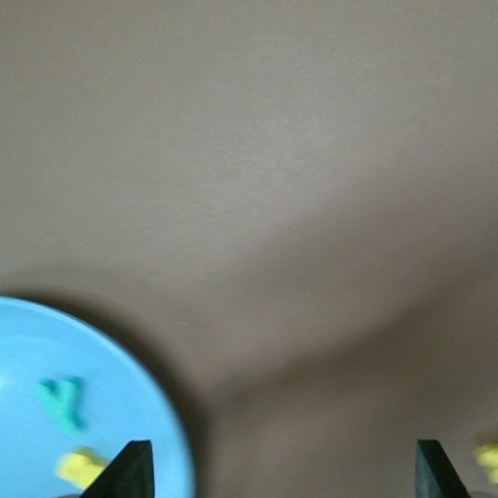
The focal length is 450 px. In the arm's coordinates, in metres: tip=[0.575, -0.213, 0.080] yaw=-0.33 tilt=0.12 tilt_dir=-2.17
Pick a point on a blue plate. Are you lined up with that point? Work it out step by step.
Blue plate: at (5, 443)
Where the gripper would land: (300, 359)
Gap right in the image ≈ -0.172 m
Gap up in the image ≈ -0.047 m
Image right, in the arm's axes = (cos(yaw), sin(yaw)) = (cos(-0.33), sin(-0.33)) = (0.946, -0.324)
Image up, in the arm's axes = (-sin(yaw), cos(yaw)) = (0.324, 0.946)
Move = gap right · image right + gap up · image up = -0.172 · (0.946, -0.324) + (-0.047) · (0.324, 0.946) = (-0.178, 0.011) m
Target = tip + move = (0.575, -0.213) + (-0.178, 0.011) = (0.397, -0.202) m
Distance to move = √((-0.178)² + 0.011²) = 0.178 m
Lined up (within 0.02 m)? 0.178 ≥ 0.02, so no
